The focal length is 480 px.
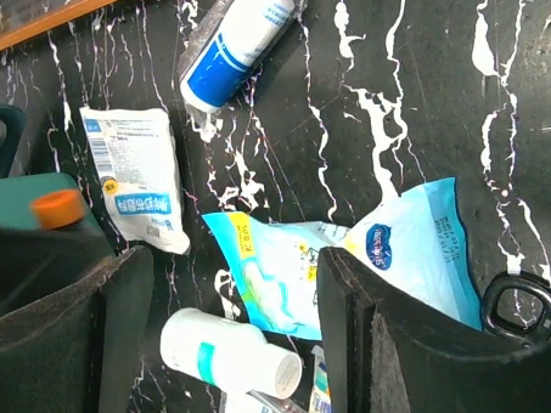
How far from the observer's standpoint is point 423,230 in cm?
22.1

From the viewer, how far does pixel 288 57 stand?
0.275 meters

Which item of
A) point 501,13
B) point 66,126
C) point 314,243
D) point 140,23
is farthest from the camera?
point 66,126

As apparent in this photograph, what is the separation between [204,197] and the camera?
1.123 ft

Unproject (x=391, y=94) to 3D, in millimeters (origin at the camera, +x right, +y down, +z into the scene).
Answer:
(58, -56, 241)

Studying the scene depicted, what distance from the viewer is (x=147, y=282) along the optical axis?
14.0 cm

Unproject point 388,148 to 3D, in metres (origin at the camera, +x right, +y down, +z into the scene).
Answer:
(0.058, -0.030, 0.248)

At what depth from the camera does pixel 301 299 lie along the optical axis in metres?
0.270

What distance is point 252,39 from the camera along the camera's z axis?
10.21 inches

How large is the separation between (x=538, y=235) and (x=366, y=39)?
123 millimetres

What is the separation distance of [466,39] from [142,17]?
0.236 m

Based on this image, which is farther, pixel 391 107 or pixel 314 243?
pixel 314 243

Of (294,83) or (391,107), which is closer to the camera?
(391,107)

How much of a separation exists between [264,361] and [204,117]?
16.5 cm

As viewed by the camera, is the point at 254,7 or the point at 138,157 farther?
the point at 138,157

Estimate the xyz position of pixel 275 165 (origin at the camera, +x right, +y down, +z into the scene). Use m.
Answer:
(0.000, -0.025, 0.297)

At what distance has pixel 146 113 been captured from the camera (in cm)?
33.8

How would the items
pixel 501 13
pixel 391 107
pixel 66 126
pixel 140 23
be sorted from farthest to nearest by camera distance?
pixel 66 126 → pixel 140 23 → pixel 391 107 → pixel 501 13

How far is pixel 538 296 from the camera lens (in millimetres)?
214

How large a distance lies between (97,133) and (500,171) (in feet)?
0.952

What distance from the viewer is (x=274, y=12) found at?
0.821 ft

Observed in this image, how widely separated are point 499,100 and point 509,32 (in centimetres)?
2.8

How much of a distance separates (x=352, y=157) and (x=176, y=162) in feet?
0.453
